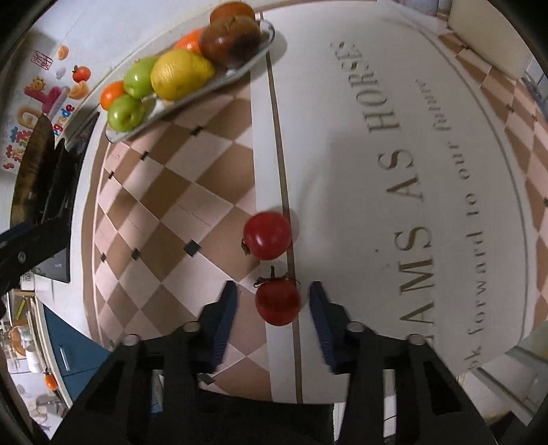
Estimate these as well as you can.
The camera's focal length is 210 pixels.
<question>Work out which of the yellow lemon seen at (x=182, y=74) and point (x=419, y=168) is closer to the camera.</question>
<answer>Point (x=419, y=168).</answer>
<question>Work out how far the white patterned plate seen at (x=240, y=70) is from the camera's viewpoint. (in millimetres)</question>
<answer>~159 mm.</answer>
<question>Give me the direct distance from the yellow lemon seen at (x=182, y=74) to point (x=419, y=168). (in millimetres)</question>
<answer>~225 mm.</answer>
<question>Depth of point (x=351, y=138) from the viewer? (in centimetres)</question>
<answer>~14.5 cm.</answer>
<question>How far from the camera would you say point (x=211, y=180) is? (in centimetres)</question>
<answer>~17.6 cm.</answer>
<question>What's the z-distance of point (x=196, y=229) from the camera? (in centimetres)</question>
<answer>~17.4 cm.</answer>
